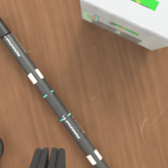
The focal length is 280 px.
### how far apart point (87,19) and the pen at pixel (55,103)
About 5.8 centimetres

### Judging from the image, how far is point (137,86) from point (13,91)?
About 8.3 centimetres

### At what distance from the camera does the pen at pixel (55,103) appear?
About 18.1 centimetres

